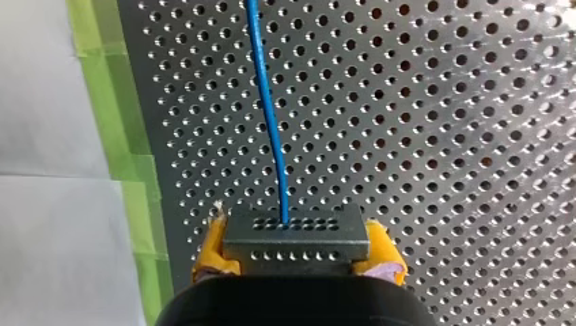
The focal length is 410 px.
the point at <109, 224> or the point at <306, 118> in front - the point at <306, 118>
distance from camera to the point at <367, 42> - 12 inches
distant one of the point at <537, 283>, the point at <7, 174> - the point at <7, 174>
